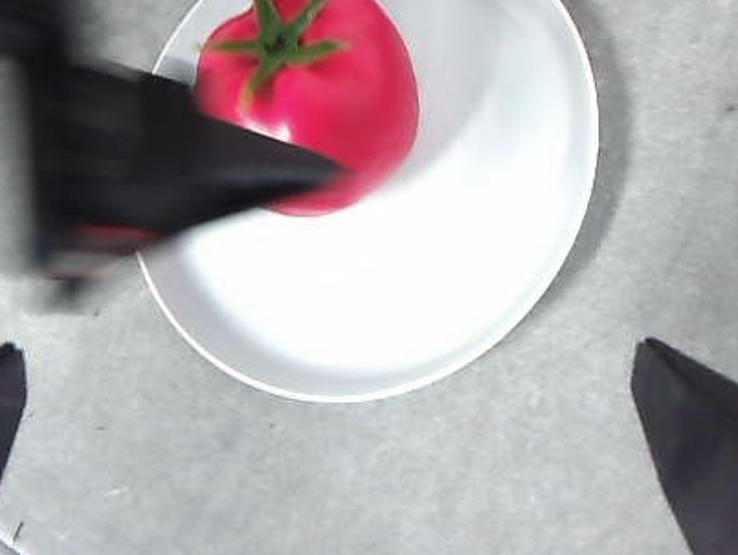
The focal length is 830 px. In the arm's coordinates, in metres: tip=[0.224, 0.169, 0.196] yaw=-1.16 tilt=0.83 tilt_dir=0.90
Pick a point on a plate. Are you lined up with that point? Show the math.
Plate: pixel (498, 190)
Going straight down, the gripper lands at: (565, 419)
Error right in the picture: about -0.015 m
Error up in the picture: about 0.075 m
Picture right, in the arm's axes = (cos(yaw), sin(yaw)) = (cos(-1.16), sin(-1.16)) = (0.399, -0.917)
Picture up, in the arm's axes = (-sin(yaw), cos(yaw)) = (0.917, 0.399)
Move = error right * picture right + error up * picture up = -0.015 * (0.399, -0.917) + 0.075 * (0.917, 0.399) = (0.063, 0.044) m
Target = tip + move = (0.224, 0.169) + (0.063, 0.044) = (0.287, 0.213) m
Distance to move = sqrt(0.063^2 + 0.044^2) = 0.077 m
Lined up (within 0.02 m)? 0.077 >= 0.02, so no
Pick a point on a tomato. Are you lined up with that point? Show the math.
Tomato: pixel (316, 89)
Going straight down, the gripper lands at: (565, 419)
Error right in the picture: about -0.051 m
Error up in the picture: about 0.092 m
Picture right, in the arm's axes = (cos(yaw), sin(yaw)) = (cos(-1.16), sin(-1.16)) = (0.399, -0.917)
Picture up, in the arm's axes = (-sin(yaw), cos(yaw)) = (0.917, 0.399)
Move = error right * picture right + error up * picture up = -0.051 * (0.399, -0.917) + 0.092 * (0.917, 0.399) = (0.064, 0.083) m
Target = tip + move = (0.224, 0.169) + (0.064, 0.083) = (0.288, 0.252) m
Distance to move = sqrt(0.064^2 + 0.083^2) = 0.105 m
Lined up (within 0.02 m)? 0.105 >= 0.02, so no
